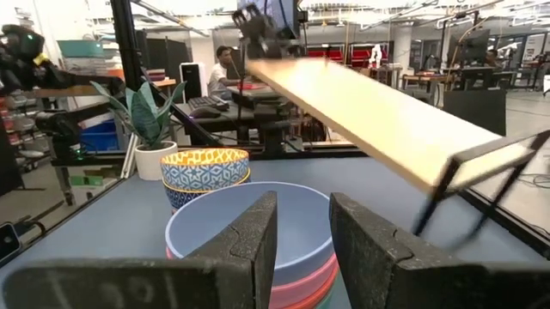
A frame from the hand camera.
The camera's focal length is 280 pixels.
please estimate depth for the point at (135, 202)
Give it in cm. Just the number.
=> 57.1
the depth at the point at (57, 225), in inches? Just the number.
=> 19.2
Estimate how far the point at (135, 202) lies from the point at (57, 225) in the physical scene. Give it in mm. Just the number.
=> 131
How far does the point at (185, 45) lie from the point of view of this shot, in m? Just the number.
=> 4.113
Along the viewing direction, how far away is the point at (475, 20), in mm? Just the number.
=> 4328
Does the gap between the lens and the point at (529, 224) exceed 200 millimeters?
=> Yes
